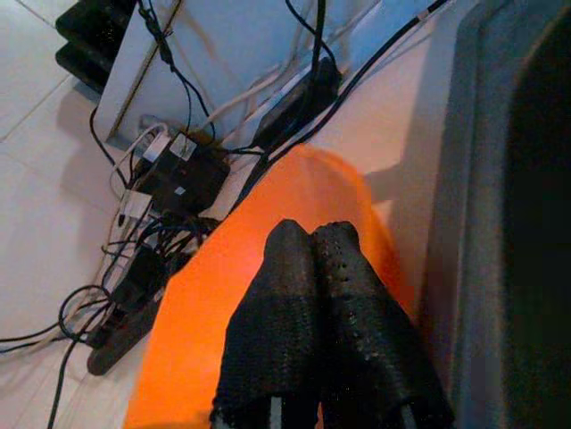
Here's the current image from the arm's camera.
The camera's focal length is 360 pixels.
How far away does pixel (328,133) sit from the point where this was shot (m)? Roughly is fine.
0.37
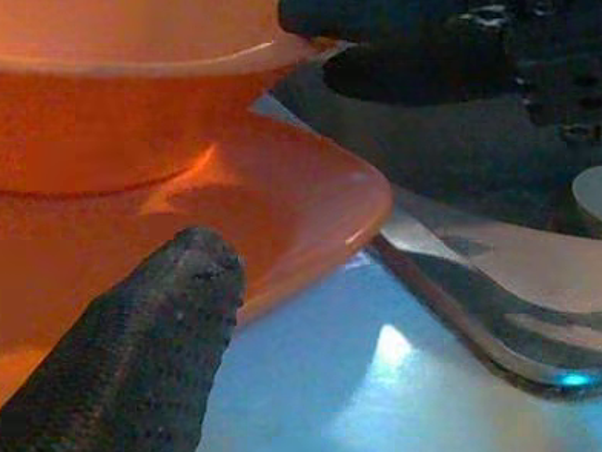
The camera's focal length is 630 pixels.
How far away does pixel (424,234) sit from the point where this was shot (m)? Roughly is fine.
0.18
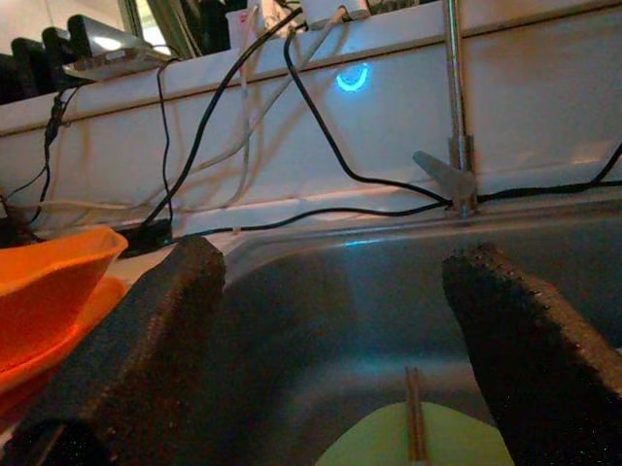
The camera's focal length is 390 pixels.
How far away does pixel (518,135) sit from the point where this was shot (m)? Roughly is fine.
0.47
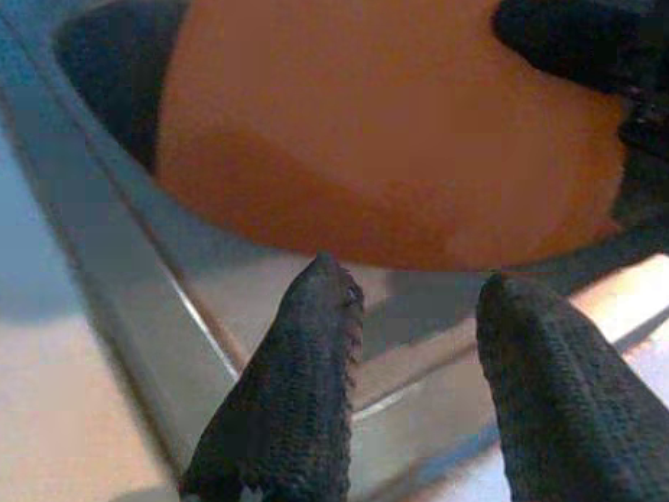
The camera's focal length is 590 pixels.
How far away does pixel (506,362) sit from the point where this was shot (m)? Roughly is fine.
0.08
